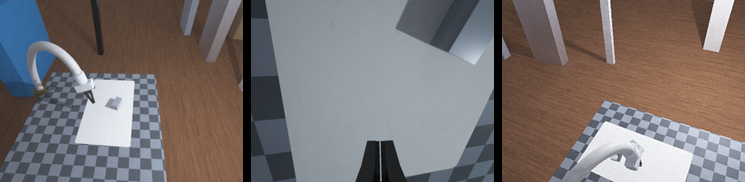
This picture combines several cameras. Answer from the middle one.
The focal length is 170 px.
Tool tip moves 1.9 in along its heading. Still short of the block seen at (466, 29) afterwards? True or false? true
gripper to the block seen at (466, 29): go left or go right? right
